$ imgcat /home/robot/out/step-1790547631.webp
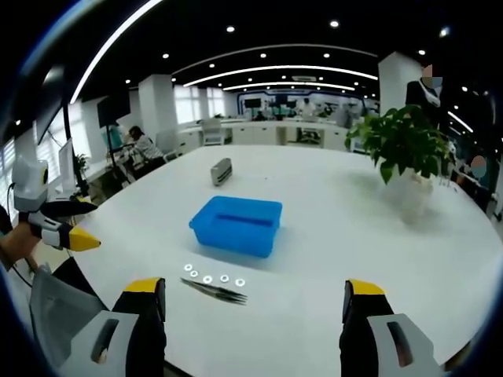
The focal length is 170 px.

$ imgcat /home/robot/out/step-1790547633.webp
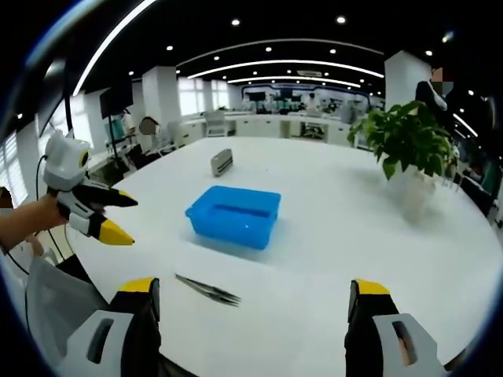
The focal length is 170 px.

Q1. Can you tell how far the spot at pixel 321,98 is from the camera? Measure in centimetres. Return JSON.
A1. {"answer_cm": 459}

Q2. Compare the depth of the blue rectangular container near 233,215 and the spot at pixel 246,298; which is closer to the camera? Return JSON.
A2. {"answer": "spot at pixel 246,298"}

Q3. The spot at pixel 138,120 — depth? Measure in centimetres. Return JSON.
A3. {"answer_cm": 347}

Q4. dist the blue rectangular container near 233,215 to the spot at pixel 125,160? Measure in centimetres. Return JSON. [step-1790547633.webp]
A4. {"answer_cm": 230}

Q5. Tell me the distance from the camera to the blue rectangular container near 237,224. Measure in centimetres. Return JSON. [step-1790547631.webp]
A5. {"answer_cm": 39}

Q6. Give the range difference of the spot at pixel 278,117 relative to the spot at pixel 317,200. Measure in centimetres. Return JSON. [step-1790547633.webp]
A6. {"answer_cm": 219}

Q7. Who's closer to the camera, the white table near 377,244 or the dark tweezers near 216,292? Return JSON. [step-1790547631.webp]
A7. {"answer": "dark tweezers"}

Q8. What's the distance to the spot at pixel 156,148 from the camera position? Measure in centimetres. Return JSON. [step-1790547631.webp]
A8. {"answer_cm": 206}

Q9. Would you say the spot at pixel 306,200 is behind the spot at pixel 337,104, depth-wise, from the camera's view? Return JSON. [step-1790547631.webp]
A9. {"answer": false}

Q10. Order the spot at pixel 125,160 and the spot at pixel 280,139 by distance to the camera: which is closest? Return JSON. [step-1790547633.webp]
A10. {"answer": "spot at pixel 280,139"}

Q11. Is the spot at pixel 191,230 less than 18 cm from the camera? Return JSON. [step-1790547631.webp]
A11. {"answer": false}

